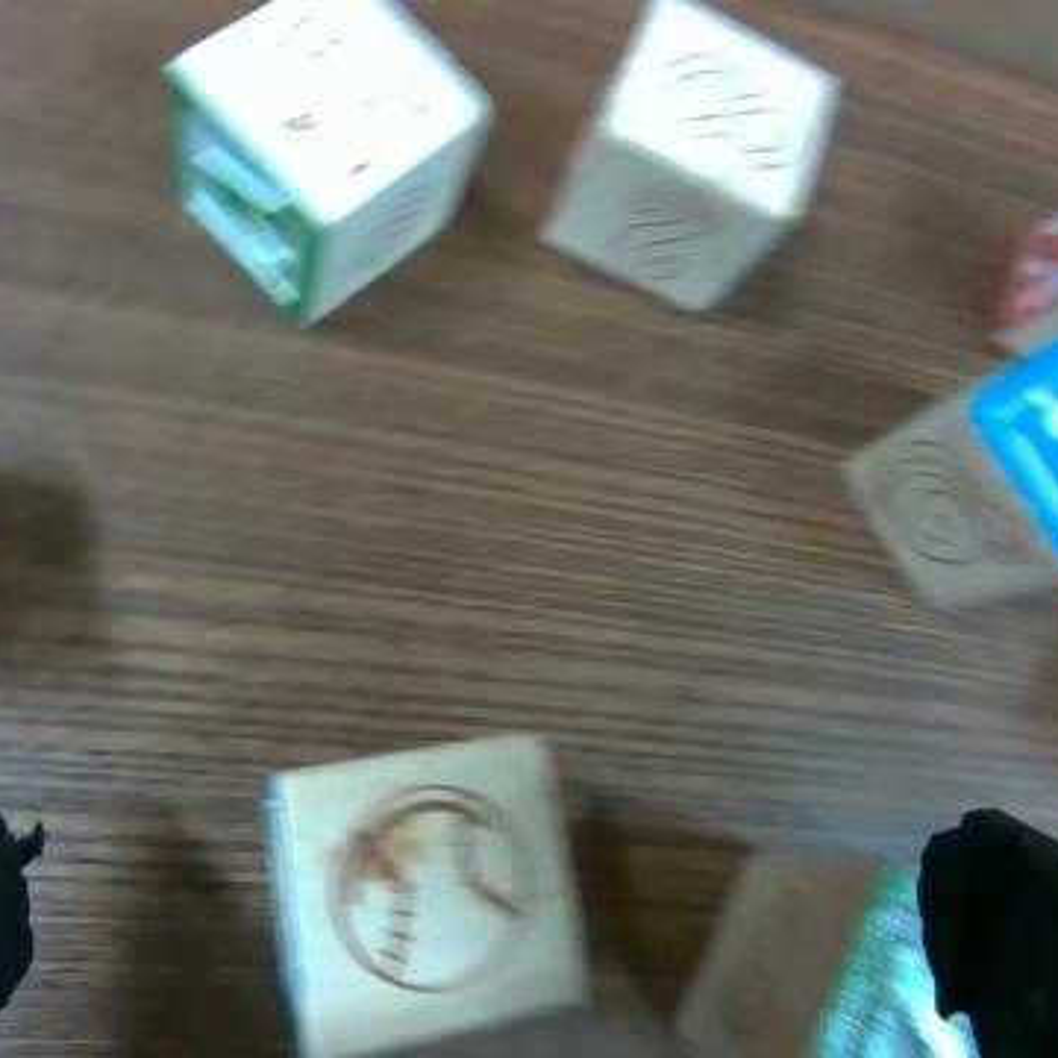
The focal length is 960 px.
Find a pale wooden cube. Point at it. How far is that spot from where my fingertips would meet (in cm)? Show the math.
Where the fingertips would meet: at (480, 868), depth ≈ 9.5 cm
Pale wooden cube: at (686, 192), depth ≈ 14.0 cm
Forward = object depth − fingertip depth = 14.0 − 9.5 = 4.5 cm
Right of the fingertips ≈ 3.0 cm
Down from the fingertips ≈ -8.4 cm
Straight-line distance = √(forward² + right² + down²) = √(4.5² + 3.0² + (-8.4)²) = 10.0 cm
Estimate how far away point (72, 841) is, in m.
0.12
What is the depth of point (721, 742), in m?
0.15
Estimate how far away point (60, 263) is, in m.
0.14
